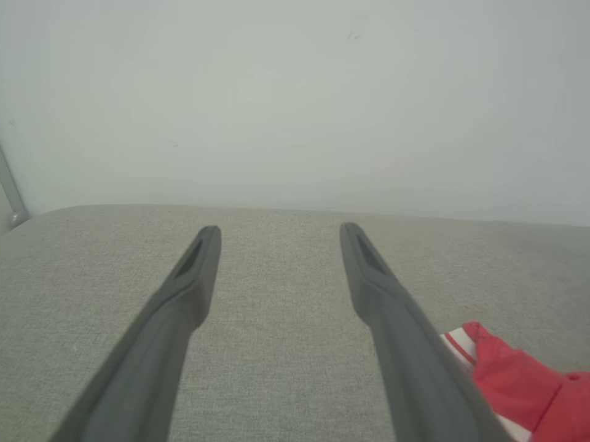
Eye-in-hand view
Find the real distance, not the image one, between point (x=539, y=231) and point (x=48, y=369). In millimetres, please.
My estimate is 644 mm.
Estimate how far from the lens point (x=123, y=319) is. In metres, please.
Around 0.270 m.
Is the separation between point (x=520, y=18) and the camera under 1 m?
Yes.
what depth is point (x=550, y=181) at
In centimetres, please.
Around 65.4 cm.
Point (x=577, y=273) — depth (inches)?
About 14.9 in.
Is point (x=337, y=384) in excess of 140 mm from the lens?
Yes.
